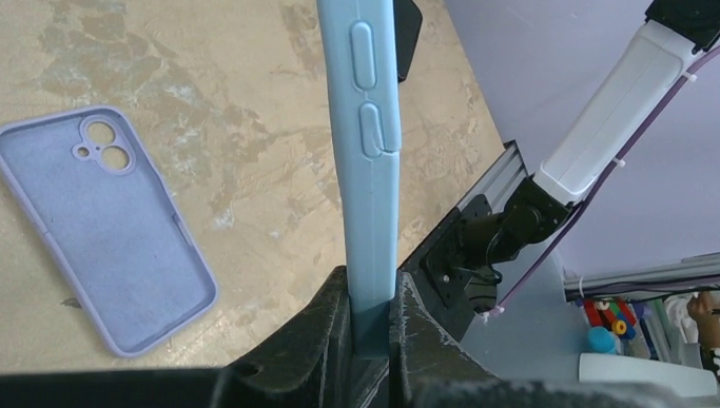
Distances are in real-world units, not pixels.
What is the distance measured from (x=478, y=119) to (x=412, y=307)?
668mm

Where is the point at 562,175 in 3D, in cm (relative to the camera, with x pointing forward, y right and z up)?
(47.7, 22.1, 3.1)

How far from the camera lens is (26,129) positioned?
278 millimetres

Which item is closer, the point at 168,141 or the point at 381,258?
the point at 381,258

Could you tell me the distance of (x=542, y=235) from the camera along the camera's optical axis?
49.4cm

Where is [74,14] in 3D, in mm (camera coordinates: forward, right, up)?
(311, -187, 125)

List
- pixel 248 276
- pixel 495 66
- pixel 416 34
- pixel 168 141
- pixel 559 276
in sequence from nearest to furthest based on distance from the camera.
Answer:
1. pixel 168 141
2. pixel 248 276
3. pixel 416 34
4. pixel 495 66
5. pixel 559 276

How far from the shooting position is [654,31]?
40.0 centimetres

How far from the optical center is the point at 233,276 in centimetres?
35.2

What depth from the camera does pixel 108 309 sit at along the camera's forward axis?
0.929 ft

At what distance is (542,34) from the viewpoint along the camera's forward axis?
0.698 meters

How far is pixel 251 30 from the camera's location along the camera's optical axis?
1.374 ft

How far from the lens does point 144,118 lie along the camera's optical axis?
0.330 meters

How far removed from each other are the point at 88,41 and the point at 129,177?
95 mm

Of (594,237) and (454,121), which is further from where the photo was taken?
(594,237)

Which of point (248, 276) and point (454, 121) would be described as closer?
point (248, 276)

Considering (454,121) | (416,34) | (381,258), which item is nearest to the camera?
(381,258)

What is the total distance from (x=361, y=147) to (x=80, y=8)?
0.318m

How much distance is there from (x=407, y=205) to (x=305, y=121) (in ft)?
0.535

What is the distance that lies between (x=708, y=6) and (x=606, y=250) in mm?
513

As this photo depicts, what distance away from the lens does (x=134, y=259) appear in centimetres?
29.9

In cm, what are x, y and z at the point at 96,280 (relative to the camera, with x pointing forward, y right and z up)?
(28.2, -15.6, -4.6)

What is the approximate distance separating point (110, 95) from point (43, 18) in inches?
2.20
